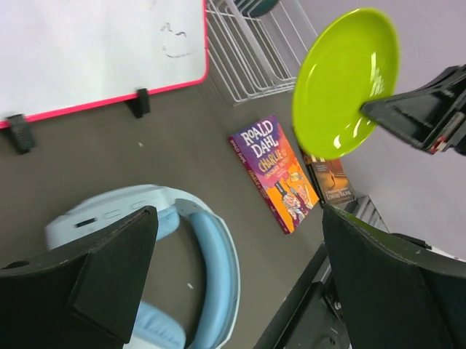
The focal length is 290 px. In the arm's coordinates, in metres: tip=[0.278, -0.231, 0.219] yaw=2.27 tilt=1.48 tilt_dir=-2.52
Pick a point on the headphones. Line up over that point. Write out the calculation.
Headphones: at (157, 331)
Spot straight below the gripper: (107, 278)
Error right in the picture ≈ 0.018 m
Error up in the picture ≈ -0.050 m
Picture right, in the arm's axes = (cos(yaw), sin(yaw)) = (cos(2.27), sin(2.27)) = (-0.644, 0.765)
Picture up, in the arm's axes = (-sin(yaw), cos(yaw)) = (-0.765, -0.644)
Move = error right * picture right + error up * picture up = 0.018 * (-0.644, 0.765) + (-0.050) * (-0.765, -0.644) = (0.027, 0.046) m
Goal = tip + move = (0.278, -0.231) + (0.027, 0.046) = (0.305, -0.185) m
Distance to move = sqrt(0.027^2 + 0.046^2) = 0.053 m
Lined up before moving (within 0.02 m)? 0.053 >= 0.02, so no
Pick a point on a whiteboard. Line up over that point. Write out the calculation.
Whiteboard: at (75, 54)
Spot straight below the gripper: (107, 278)
Error right in the picture ≈ -0.103 m
Error up in the picture ≈ 0.186 m
Picture right, in the arm's axes = (cos(yaw), sin(yaw)) = (cos(2.27), sin(2.27)) = (-0.644, 0.765)
Picture up, in the arm's axes = (-sin(yaw), cos(yaw)) = (-0.765, -0.644)
Move = error right * picture right + error up * picture up = -0.103 * (-0.644, 0.765) + 0.186 * (-0.765, -0.644) = (-0.076, -0.199) m
Goal = tip + move = (0.278, -0.231) + (-0.076, -0.199) = (0.202, -0.430) m
Distance to move = sqrt((-0.076)^2 + (-0.199)^2) = 0.213 m
Lined up before moving (within 0.02 m)? 0.213 >= 0.02, so no
